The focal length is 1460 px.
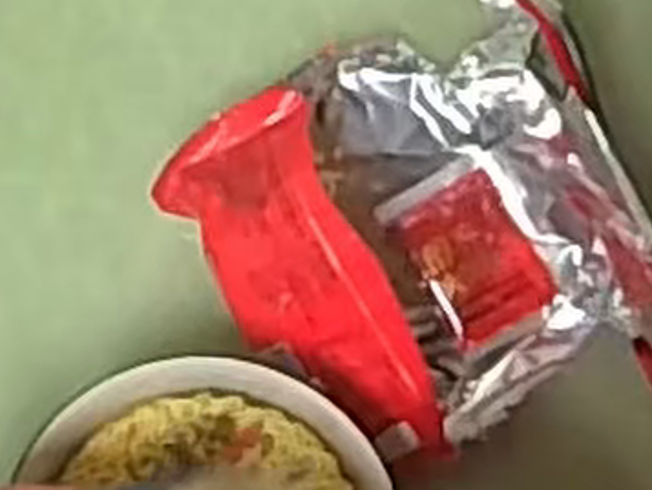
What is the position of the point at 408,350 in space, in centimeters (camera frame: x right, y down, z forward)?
(3.2, 4.1, 57.9)

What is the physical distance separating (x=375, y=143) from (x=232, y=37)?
0.08m

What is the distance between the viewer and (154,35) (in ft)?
2.10

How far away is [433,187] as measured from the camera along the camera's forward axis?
0.63m

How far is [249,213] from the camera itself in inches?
22.60

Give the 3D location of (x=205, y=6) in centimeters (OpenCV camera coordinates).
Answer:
(-5.3, -10.5, 64.3)

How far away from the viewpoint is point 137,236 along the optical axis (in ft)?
2.08

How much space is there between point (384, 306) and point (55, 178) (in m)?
0.16

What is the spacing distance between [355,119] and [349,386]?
0.12 m

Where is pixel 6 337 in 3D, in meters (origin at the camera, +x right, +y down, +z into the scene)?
(-0.138, 0.040, 0.622)

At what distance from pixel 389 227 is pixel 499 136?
2.38 inches

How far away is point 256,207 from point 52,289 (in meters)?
0.11

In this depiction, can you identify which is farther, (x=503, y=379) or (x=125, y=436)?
(x=503, y=379)

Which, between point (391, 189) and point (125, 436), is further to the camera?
point (391, 189)

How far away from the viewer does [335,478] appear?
1.837 feet

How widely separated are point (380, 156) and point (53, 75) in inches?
5.79

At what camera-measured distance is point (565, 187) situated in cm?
62.6

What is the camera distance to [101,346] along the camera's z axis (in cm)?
62.9

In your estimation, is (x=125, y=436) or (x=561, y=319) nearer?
(x=125, y=436)

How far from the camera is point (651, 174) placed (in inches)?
25.38

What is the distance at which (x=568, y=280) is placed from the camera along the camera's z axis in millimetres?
629
